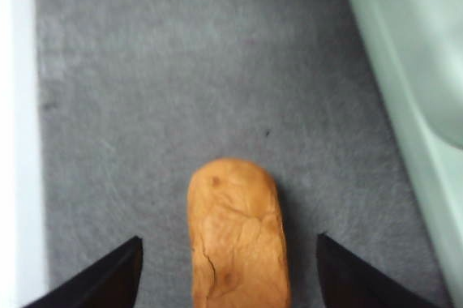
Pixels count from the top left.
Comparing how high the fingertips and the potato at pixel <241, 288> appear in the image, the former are higher.
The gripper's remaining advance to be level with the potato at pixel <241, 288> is 1 in.
